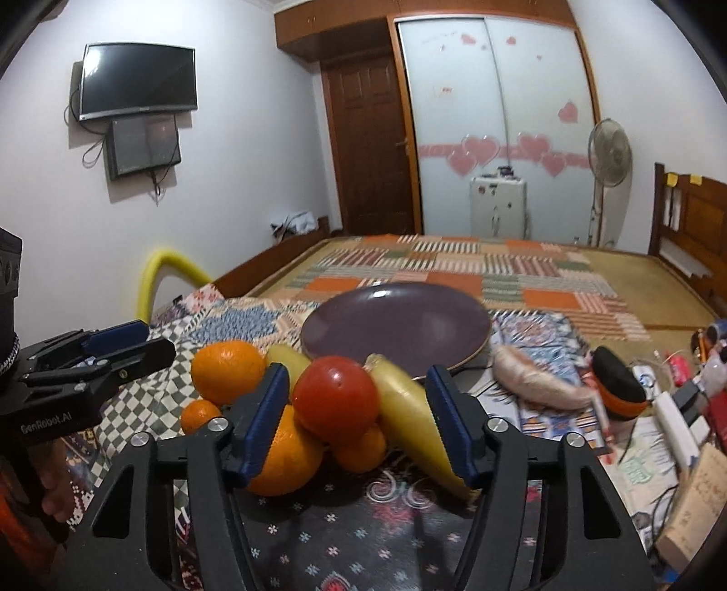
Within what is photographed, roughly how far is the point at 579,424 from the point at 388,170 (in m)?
2.765

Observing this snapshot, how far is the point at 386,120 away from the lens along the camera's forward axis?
7.535 ft

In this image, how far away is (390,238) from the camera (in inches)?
53.20

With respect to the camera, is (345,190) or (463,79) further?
(345,190)

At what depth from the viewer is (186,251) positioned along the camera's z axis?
4.297 ft

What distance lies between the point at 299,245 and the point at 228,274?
1.527 feet

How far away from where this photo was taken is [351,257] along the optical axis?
117.3 centimetres

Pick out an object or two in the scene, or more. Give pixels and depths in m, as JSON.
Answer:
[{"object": "empty plate", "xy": [395, 325], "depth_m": 0.305}, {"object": "tomato", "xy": [335, 398], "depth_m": 0.130}]

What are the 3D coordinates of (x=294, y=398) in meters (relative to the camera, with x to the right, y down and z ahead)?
(-0.032, 0.051, 0.141)

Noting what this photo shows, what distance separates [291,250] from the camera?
1.204m

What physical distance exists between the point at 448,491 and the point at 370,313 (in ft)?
0.745

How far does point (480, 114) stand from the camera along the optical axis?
5.084 ft

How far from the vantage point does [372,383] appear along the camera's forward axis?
145 mm

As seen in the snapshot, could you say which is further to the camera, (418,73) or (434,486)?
(418,73)

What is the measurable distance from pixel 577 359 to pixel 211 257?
170.0 cm

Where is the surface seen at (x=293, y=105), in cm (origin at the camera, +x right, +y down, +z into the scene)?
(-56.4, -179.7, 207.6)

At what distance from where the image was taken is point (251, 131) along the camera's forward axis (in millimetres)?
1658

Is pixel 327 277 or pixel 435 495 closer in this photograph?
pixel 435 495
